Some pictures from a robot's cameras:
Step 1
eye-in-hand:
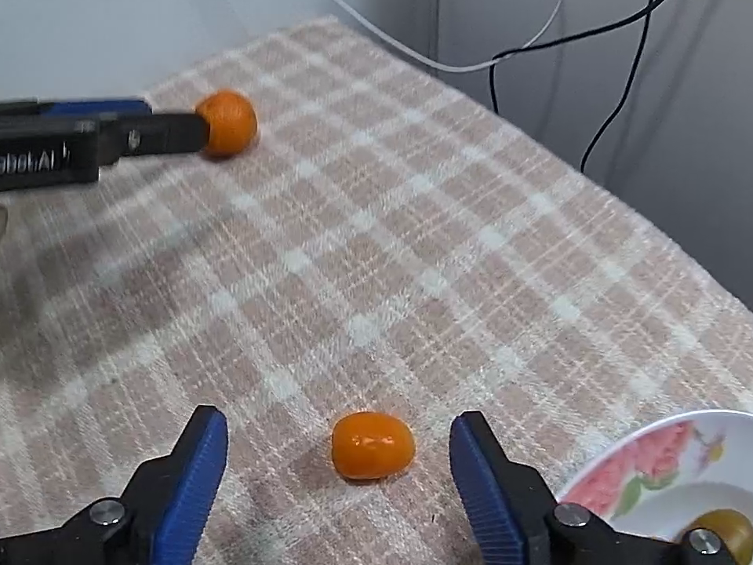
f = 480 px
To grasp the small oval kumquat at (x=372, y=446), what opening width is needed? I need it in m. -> roughly 0.029 m
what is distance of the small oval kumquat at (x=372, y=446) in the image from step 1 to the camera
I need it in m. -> Its depth is about 0.153 m.
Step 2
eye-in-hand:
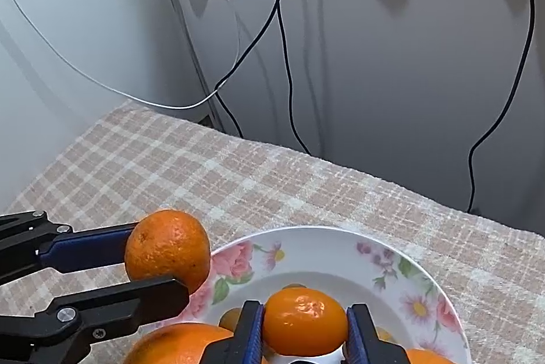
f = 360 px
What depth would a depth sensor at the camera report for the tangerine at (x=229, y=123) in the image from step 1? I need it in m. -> The tangerine at (x=229, y=123) in the image from step 1 sits about 0.252 m away.
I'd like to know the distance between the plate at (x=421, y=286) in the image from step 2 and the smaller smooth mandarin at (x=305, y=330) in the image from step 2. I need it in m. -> Around 0.097 m.
